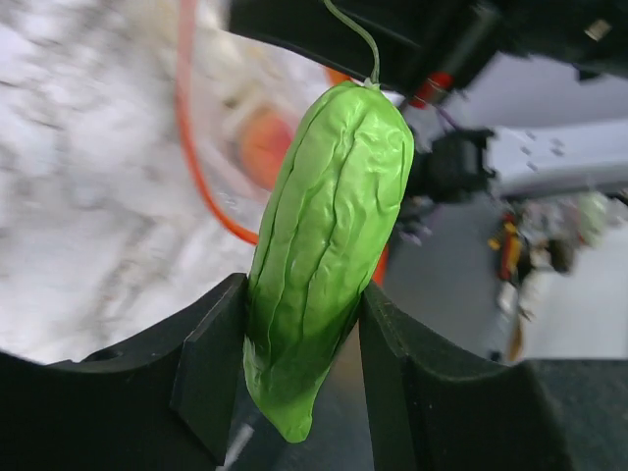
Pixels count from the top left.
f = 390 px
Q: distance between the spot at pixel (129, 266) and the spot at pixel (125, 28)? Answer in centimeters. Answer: It's about 19.1 cm.
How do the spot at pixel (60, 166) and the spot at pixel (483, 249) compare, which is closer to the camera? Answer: The spot at pixel (60, 166) is the nearer one.
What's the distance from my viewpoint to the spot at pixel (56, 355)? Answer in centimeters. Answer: Roughly 26.6 cm from the viewpoint.
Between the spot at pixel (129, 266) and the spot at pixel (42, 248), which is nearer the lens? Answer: The spot at pixel (42, 248) is closer to the camera.
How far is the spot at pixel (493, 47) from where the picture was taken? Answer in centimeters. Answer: The depth is 14.4 cm.
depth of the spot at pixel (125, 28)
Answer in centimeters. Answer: Approximately 30.6 cm.
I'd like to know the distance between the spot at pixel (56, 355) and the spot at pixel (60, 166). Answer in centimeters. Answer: 13.4 cm
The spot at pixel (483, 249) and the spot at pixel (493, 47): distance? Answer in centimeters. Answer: Around 70.6 cm.
